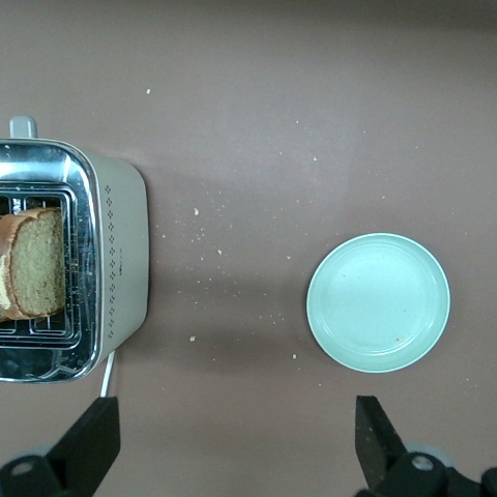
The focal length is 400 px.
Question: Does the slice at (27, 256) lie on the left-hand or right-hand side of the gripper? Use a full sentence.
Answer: From the hand's current position, the slice at (27, 256) is to the left.

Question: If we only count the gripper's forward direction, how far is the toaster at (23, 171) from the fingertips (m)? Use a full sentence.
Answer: The toaster at (23, 171) lies ahead of the gripper tips, along the gripper axis, by 0.232 m.

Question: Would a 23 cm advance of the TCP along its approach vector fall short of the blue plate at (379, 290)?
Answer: yes

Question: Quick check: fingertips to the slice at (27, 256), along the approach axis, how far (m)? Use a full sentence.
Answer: The forward distance from the fingertips along the gripper's axis to the slice at (27, 256) is 0.206 m.

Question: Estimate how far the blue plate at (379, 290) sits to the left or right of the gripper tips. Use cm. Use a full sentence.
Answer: The off-center distance of the blue plate at (379, 290) from the gripper centerline is 17.4 cm right.

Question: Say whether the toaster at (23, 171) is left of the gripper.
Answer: yes

